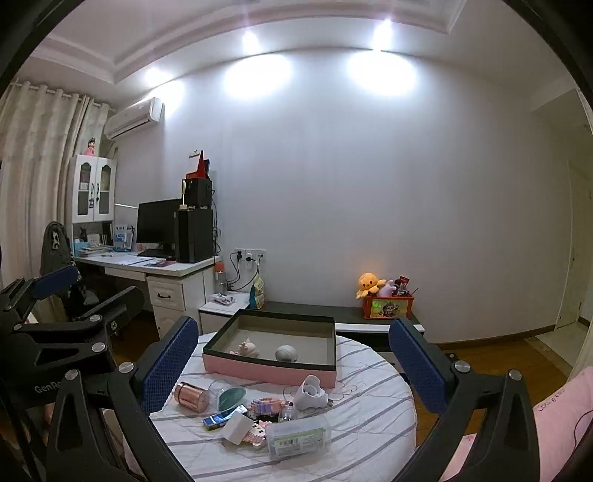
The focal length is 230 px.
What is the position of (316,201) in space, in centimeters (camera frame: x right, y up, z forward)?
(17.2, 36.2, 154.7)

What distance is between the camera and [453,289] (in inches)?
56.93

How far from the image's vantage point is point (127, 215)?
6.211 ft

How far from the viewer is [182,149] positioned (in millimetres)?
1683

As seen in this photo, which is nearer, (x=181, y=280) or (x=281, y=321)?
(x=281, y=321)

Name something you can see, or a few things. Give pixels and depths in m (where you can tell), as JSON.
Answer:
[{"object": "pig figurine", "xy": [247, 347], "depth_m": 0.467}, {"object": "pink-sided tray", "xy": [271, 370], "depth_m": 0.403}, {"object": "rose-gold jar", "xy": [191, 395], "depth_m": 0.302}, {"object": "pink brick toy", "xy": [258, 433], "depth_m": 0.255}, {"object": "clear plastic case", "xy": [298, 438]}, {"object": "grey ball", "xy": [286, 353], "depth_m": 0.417}]

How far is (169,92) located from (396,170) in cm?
224.9

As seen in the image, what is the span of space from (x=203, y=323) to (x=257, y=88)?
1.850 meters

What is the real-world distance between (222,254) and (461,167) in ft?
6.597

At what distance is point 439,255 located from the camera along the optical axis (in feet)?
4.720

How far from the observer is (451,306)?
1.464m

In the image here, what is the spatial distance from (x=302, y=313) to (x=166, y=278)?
915mm

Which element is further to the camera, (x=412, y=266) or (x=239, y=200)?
(x=239, y=200)

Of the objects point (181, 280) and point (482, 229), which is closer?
point (181, 280)

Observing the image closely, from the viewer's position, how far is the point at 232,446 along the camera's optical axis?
24.0 centimetres

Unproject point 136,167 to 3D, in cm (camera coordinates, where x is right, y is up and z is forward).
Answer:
(-157.1, 88.0, 180.4)

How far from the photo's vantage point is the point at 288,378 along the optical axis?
400 mm

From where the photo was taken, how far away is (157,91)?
1.671m
